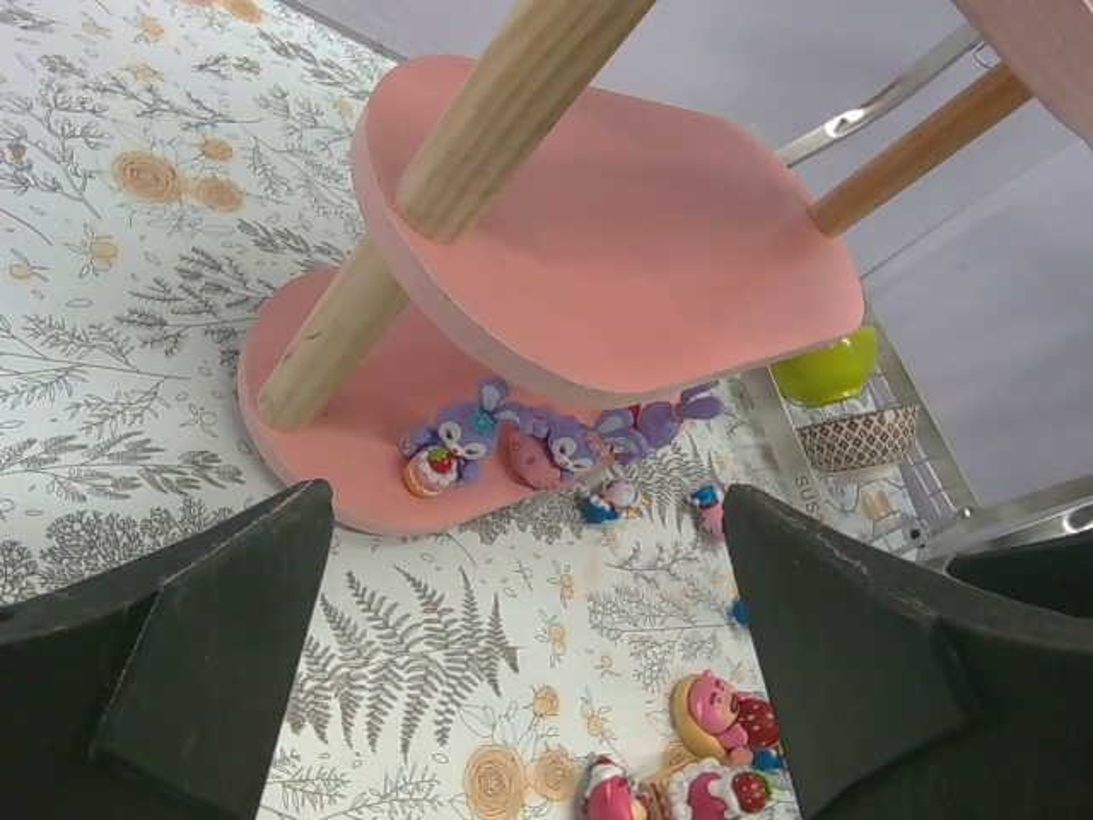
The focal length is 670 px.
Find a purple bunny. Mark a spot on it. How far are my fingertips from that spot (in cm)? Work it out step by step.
Where the fingertips would meet: at (526, 497), depth ≈ 14.9 cm
Purple bunny: at (465, 427), depth ≈ 36.1 cm
Forward = object depth − fingertip depth = 36.1 − 14.9 = 21.2 cm
Right of the fingertips ≈ -3.5 cm
Down from the fingertips ≈ -1.2 cm
Distance = √(forward² + right² + down²) = √(21.2² + (-3.5)² + (-1.2)²) = 21.5 cm
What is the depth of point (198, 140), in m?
0.440
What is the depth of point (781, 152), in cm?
61.1
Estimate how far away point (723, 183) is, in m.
0.416
